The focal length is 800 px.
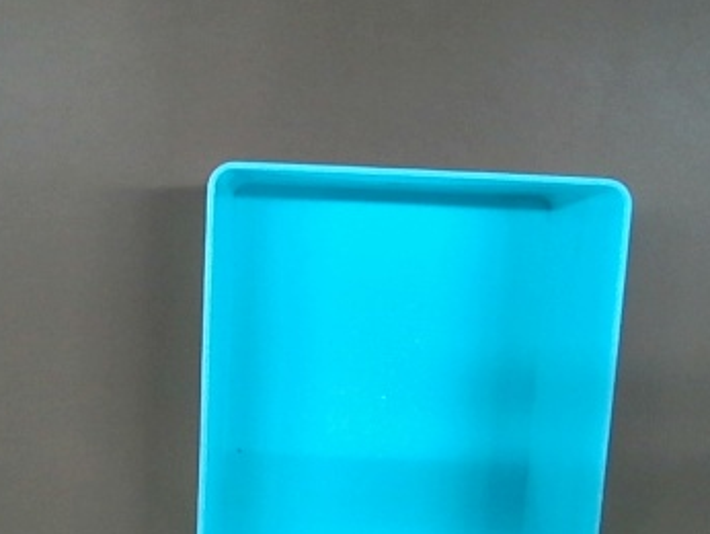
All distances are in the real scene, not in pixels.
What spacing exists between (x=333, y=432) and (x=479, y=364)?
0.114 meters

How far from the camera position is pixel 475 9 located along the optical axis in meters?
0.555

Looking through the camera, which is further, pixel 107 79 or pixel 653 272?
pixel 653 272

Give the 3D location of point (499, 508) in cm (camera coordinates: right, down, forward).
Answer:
(10.3, 17.5, 58.2)

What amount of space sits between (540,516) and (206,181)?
0.326m

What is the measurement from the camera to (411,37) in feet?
1.809

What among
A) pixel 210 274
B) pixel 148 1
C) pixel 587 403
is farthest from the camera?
pixel 148 1

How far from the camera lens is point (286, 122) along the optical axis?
1.793 ft

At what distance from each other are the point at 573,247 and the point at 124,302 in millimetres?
304

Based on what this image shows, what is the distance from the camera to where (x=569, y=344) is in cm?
52.3

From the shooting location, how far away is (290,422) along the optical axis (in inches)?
22.15

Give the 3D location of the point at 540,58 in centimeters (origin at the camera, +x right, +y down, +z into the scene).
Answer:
(12.6, -14.2, 56.2)

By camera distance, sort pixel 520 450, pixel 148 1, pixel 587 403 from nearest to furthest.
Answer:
pixel 587 403, pixel 148 1, pixel 520 450

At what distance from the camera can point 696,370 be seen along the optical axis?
1.946 feet

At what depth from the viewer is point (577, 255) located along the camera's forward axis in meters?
0.517

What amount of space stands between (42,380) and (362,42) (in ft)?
1.066

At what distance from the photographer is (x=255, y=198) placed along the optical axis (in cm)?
54.8

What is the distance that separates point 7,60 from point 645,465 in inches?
21.03

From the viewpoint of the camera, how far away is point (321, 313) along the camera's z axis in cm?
55.9

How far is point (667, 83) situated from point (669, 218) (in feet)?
0.306

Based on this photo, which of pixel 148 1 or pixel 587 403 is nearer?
pixel 587 403

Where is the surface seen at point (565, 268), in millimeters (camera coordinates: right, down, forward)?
(137, 1, 538)

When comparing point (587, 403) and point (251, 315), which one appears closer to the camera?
point (587, 403)
